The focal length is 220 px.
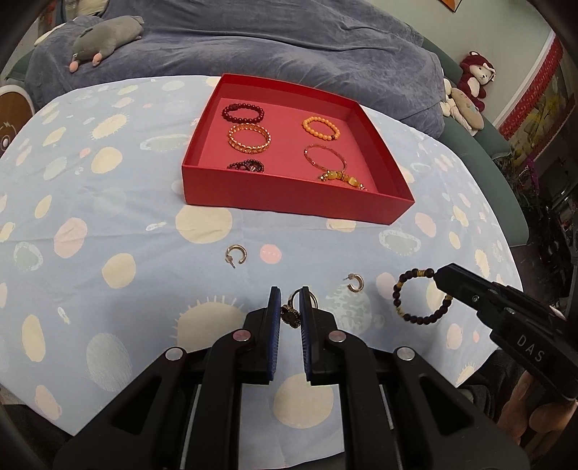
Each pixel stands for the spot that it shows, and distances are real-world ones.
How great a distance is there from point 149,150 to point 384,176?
0.306 meters

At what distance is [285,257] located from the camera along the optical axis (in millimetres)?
200

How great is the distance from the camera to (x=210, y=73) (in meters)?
0.628

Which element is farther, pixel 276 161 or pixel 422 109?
pixel 422 109

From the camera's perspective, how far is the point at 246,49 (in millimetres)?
642

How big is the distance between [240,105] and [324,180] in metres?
0.189

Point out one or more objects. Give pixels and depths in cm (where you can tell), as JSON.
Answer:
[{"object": "red box", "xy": [289, 203], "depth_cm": 21.1}, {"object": "gold chain band", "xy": [249, 140]}, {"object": "grey plush animal", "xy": [105, 40]}, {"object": "blue-grey blanket", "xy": [271, 40]}]

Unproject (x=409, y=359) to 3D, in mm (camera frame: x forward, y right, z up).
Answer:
(60, 42, -43)

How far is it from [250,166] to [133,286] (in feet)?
0.573

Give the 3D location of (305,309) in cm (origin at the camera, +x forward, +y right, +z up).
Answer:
(10.1, 0.8, -3.5)

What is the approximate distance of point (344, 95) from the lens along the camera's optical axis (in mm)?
800

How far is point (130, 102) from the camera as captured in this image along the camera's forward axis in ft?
0.852

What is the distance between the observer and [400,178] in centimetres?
24.6

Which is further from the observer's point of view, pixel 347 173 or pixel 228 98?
pixel 228 98

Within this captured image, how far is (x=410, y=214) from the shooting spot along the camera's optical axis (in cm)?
29.1

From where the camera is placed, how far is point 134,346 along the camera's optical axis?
0.403 ft

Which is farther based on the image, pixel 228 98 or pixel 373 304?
pixel 228 98

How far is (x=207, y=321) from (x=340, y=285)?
4.82 inches
